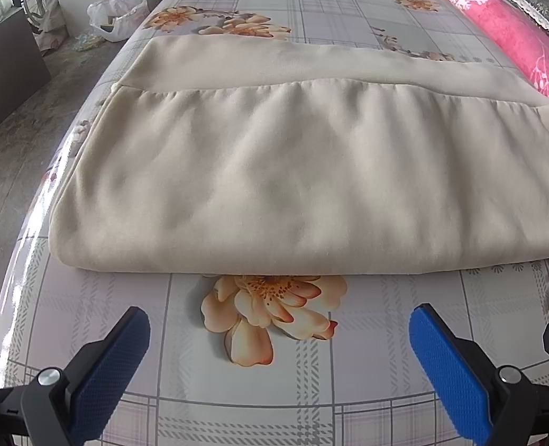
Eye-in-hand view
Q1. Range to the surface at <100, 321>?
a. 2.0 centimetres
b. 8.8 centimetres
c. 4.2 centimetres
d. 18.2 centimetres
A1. d

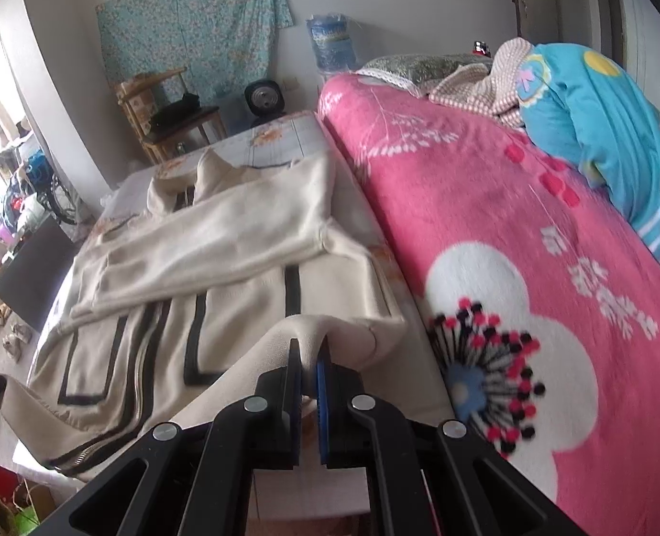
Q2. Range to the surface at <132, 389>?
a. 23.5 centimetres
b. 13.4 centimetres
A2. a

